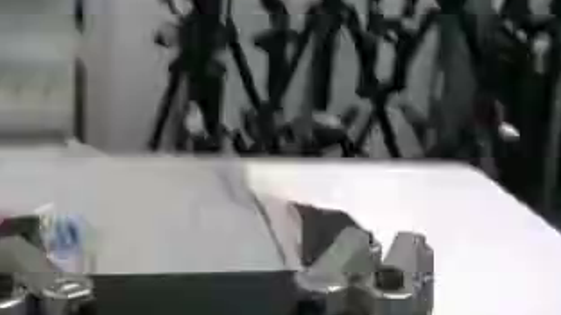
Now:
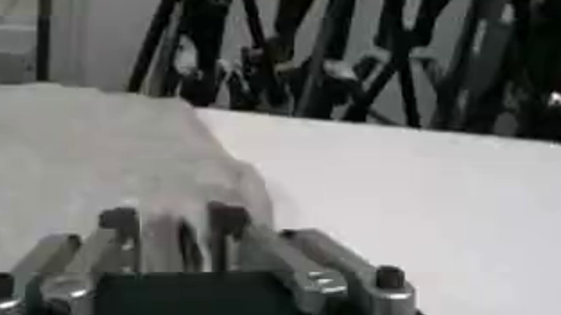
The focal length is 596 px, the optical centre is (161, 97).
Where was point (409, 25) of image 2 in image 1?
[385, 76]
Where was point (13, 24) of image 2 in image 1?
[53, 104]
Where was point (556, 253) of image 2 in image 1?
[426, 233]
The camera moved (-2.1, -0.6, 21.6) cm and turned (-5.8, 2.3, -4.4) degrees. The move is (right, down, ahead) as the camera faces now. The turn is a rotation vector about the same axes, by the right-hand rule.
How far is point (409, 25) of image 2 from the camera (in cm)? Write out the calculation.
Match in image 1: (385, 76)
Lens distortion: small
Corrected for the turn = (385, 76) rotated by (5.8, -2.3, 4.4) degrees = (363, 32)
Disparity in x = 363 − 409 = -46 px
Pixels from centre = 363 − 161 = 202 px
Depth = (focal length × move right − pixels from centre × move ahead) ÷ disparity = (596 × (-2.1) − 202 × 21.6) ÷ (-46) = (-1251.6 − 4363.2) ÷ (-46) = -5614.8 ÷ (-46) = 122.1 cm
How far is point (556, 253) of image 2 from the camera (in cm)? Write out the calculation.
Match in image 1: (426, 233)
Lens distortion: too large to triangulate
Depth ≈ 35.0 cm
